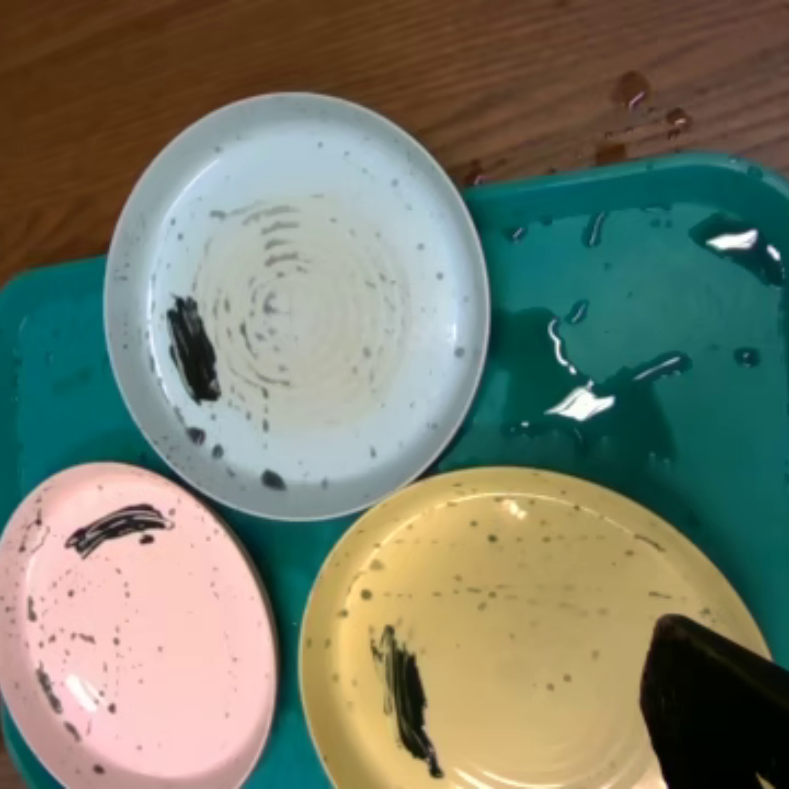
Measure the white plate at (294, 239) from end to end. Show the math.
Real size ≈ 18.6 cm
Opposite edges: (296, 95), (296, 518)
Size in pixels = 518 - 95 = 423 px
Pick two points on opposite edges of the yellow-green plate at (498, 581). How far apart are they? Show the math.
Real size ≈ 17.9 cm
Opposite edges: (303, 627), (757, 627)
Size in pixels = 757 - 303 = 454 px
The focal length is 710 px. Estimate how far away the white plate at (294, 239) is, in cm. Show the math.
Depth = focal length * real size / size in pixels = 710 * 18.6 / 423 = 31.2 cm
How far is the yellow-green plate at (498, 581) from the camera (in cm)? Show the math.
Depth = focal length * real size / size in pixels = 710 * 17.9 / 454 = 28.0 cm
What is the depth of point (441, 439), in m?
0.292
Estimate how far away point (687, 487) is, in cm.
27.3
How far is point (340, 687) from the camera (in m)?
0.329
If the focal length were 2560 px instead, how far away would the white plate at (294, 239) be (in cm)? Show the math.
Depth = focal length * real size / size in pixels = 2560 * 18.6 / 423 = 112.6 cm
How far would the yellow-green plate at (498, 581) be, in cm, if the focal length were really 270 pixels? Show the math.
Depth = focal length * real size / size in pixels = 270 * 17.9 / 454 = 10.6 cm
